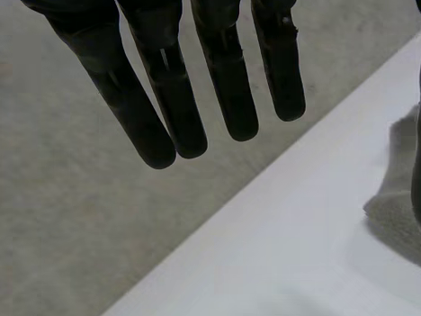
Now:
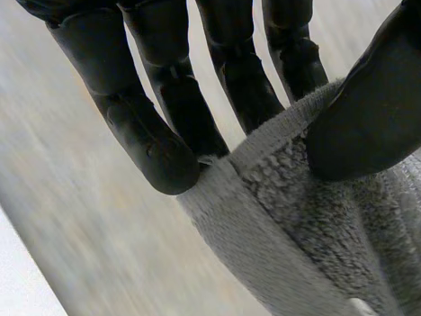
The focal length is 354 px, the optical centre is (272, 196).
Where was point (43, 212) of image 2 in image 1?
out of view
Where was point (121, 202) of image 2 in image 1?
out of view
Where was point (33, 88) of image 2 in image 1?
out of view
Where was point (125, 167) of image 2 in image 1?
out of view
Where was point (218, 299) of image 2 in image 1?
[77, 223]
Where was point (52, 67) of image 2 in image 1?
out of view
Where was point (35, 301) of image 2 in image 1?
out of view
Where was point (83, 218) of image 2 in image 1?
out of view
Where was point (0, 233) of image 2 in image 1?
out of view
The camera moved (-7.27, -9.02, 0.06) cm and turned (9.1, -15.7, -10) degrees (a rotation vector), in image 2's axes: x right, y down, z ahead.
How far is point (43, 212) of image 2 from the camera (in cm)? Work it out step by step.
In image 1: out of view, so can't triangulate
Estimated depth ≈ 62.1 cm
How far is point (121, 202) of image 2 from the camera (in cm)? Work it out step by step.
In image 1: out of view, so can't triangulate
Estimated depth ≈ 64.4 cm
